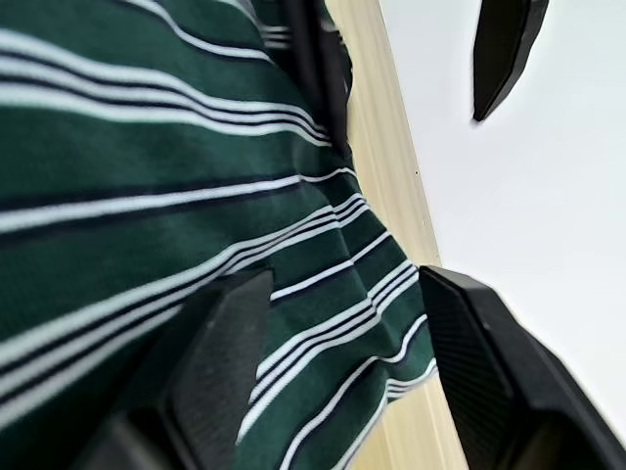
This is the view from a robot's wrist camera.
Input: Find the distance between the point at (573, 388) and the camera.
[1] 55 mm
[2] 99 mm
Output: 1
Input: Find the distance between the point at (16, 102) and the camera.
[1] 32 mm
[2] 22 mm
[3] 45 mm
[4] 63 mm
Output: 4
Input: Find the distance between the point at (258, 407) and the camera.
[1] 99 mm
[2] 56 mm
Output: 1
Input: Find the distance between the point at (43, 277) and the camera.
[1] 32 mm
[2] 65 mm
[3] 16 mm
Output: 2
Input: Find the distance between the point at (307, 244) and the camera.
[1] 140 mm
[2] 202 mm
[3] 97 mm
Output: 1
